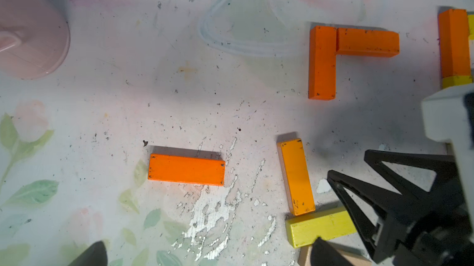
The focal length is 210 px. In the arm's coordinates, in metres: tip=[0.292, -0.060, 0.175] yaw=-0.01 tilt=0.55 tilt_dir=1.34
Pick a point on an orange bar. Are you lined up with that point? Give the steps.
Orange bar: at (323, 34)
Going straight down, the gripper lands at: (191, 181)
Offset right in the picture ≈ 0.170 m
Offset up in the picture ≈ 0.174 m
Picture right, in the arm's axes = (cos(yaw), sin(yaw)) = (cos(-0.01), sin(-0.01)) = (1.000, -0.010)
Picture up, in the arm's axes = (-sin(yaw), cos(yaw)) = (0.010, 1.000)
Move = offset right × picture right + offset up × picture up = 0.170 × (1.000, -0.010) + 0.174 × (0.010, 1.000) = (0.172, 0.172) m
New position = tip + move = (0.292, -0.060) + (0.172, 0.172) = (0.464, 0.112) m
Length of the move = √(0.172² + 0.172²) = 0.243 m
Lined up (within 0.02 m)? 0.243 ≥ 0.02, so no
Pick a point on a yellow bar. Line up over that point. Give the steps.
Yellow bar: at (329, 224)
Going straight down, the gripper lands at: (191, 181)
Offset right in the picture ≈ 0.173 m
Offset up in the picture ≈ -0.054 m
Picture right, in the arm's axes = (cos(yaw), sin(yaw)) = (cos(-0.01), sin(-0.01)) = (1.000, -0.010)
Picture up, in the arm's axes = (-sin(yaw), cos(yaw)) = (0.010, 1.000)
Move = offset right × picture right + offset up × picture up = 0.173 × (1.000, -0.010) + (-0.054) × (0.010, 1.000) = (0.172, -0.056) m
New position = tip + move = (0.292, -0.060) + (0.172, -0.056) = (0.464, -0.116) m
Length of the move = √(0.172² + (-0.056)²) = 0.181 m
Lined up to begin with (within 0.02 m)? 0.181 ≥ 0.02, so no
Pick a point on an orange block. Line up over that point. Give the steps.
Orange block: at (174, 169)
Going straight down, the gripper lands at: (191, 181)
Offset right in the picture ≈ -0.019 m
Offset up in the picture ≈ 0.014 m
Picture right, in the arm's axes = (cos(yaw), sin(yaw)) = (cos(-0.01), sin(-0.01)) = (1.000, -0.010)
Picture up, in the arm's axes = (-sin(yaw), cos(yaw)) = (0.010, 1.000)
Move = offset right × picture right + offset up × picture up = -0.019 × (1.000, -0.010) + 0.014 × (0.010, 1.000) = (-0.019, 0.014) m
New position = tip + move = (0.292, -0.060) + (-0.019, 0.014) = (0.273, -0.046) m
Length of the move = √((-0.019)² + 0.014²) = 0.024 m
Lined up to begin with (within 0.02 m)? 0.024 ≥ 0.02, so no
